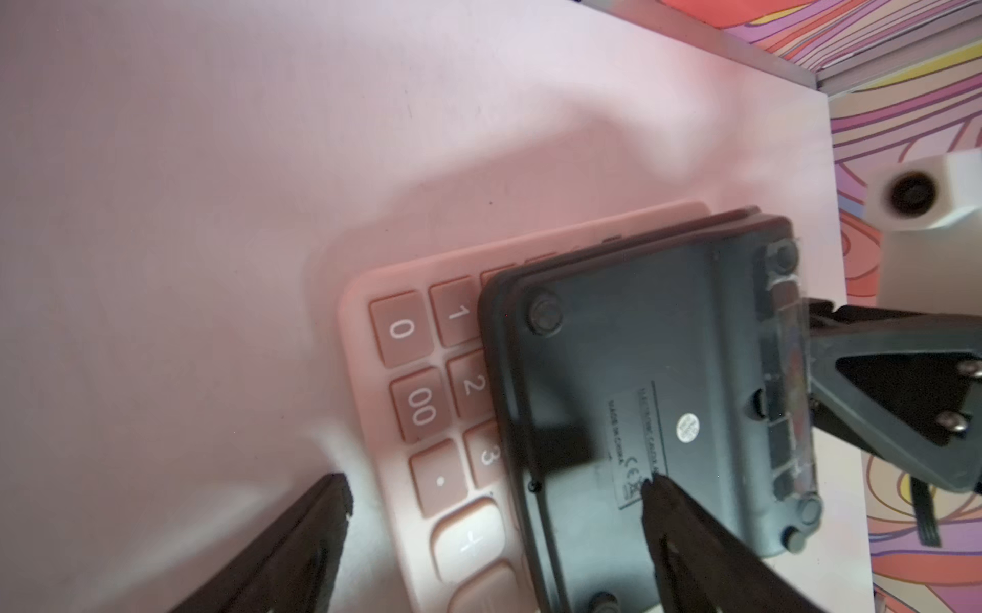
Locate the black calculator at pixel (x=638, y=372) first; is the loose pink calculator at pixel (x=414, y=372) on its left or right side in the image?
left
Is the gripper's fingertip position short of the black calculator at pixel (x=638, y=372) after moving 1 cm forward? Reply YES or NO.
YES
